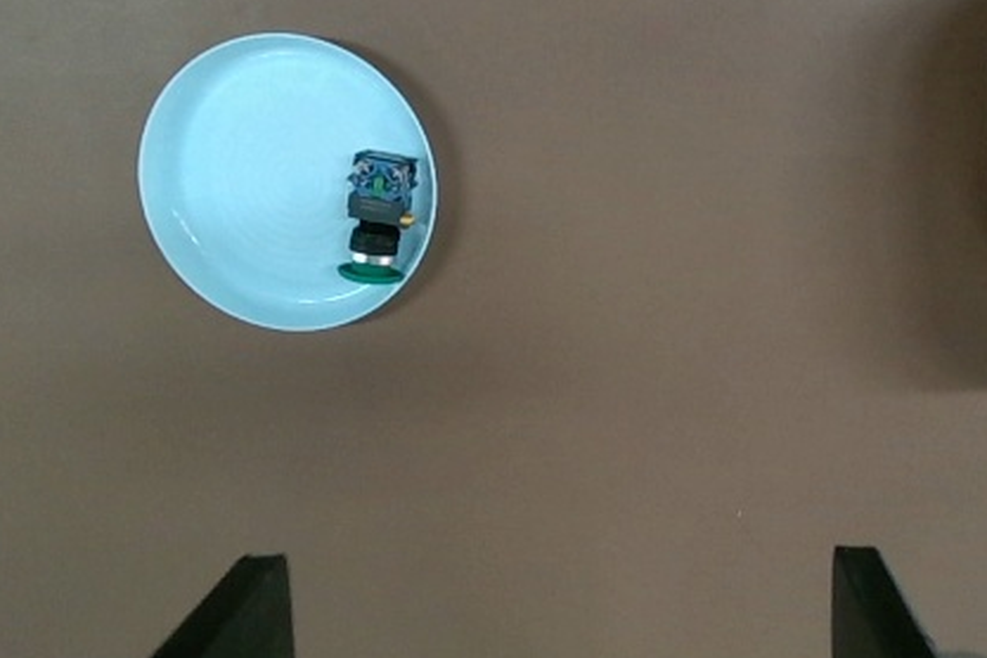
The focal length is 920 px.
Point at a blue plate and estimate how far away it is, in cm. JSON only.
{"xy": [240, 150], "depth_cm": 57.2}
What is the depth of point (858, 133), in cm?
56.1
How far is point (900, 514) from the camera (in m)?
0.611
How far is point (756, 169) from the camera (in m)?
0.568
